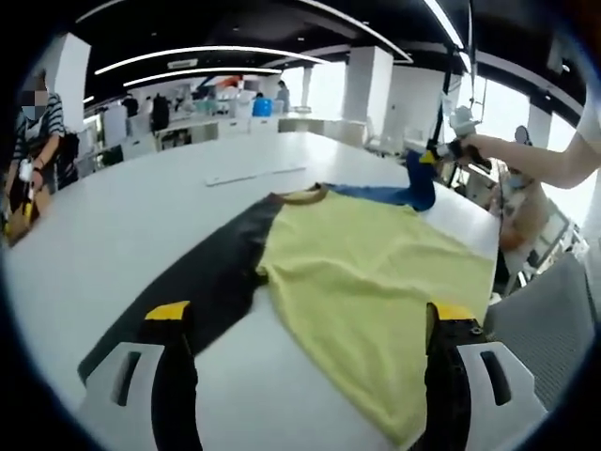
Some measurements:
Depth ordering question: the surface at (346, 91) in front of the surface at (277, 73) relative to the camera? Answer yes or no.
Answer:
yes
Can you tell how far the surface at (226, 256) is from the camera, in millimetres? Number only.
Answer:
250
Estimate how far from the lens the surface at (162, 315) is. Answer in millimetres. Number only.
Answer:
78
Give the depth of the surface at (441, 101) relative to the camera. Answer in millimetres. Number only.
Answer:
607
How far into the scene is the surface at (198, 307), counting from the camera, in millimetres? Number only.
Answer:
182
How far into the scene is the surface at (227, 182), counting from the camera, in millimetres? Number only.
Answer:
461
